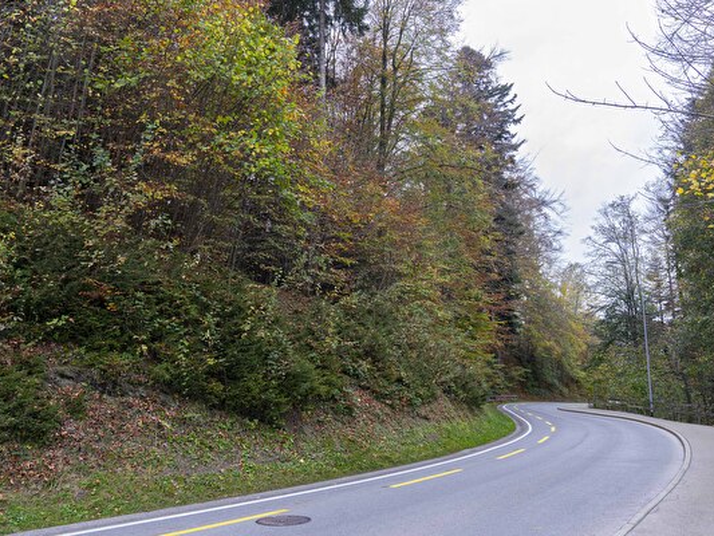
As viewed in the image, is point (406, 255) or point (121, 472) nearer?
point (121, 472)

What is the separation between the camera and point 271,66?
12.1 meters

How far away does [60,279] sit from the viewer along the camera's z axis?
9.77 m

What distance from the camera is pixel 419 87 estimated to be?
23.0 m

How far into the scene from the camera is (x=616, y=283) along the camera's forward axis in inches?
1646

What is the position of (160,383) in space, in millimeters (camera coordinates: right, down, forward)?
(-3816, 2245, 10451)

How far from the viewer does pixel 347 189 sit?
17076mm

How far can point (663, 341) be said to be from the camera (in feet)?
111

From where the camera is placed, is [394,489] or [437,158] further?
[437,158]

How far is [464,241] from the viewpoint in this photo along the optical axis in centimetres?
2558

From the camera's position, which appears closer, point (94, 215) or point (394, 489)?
point (394, 489)

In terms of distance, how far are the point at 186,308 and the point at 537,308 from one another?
112 feet

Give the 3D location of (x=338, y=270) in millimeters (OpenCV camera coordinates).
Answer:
(-661, 70, 19026)

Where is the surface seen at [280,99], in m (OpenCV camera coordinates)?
(-1.80, -3.96, 12.72)

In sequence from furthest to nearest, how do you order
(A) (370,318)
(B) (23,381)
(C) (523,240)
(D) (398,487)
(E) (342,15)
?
(C) (523,240), (E) (342,15), (A) (370,318), (D) (398,487), (B) (23,381)

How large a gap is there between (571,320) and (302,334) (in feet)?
120

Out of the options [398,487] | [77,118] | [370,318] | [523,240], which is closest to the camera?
[398,487]

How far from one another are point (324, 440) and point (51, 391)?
5919mm

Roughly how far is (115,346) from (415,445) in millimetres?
8551

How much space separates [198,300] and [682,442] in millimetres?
15382

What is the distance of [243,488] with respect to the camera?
30.3 feet

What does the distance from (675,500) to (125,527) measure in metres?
7.90

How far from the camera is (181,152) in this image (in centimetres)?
1183
